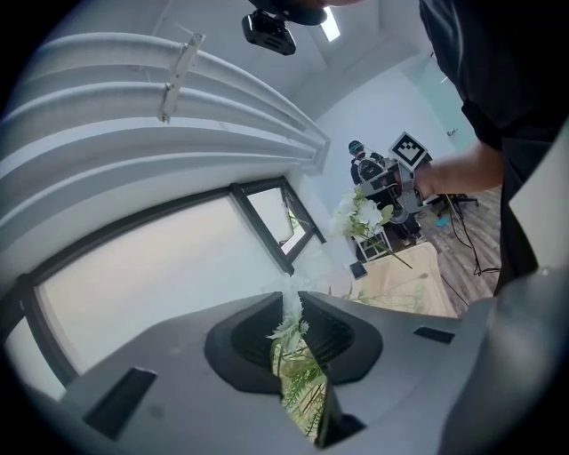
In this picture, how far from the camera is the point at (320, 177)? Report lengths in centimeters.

~227.2 cm

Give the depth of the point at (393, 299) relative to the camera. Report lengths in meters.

~0.426 m

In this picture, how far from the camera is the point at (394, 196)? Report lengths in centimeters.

~25.8 cm

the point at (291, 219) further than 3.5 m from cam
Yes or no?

no

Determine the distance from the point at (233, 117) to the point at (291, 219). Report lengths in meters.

~1.447 m

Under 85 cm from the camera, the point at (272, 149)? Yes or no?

no

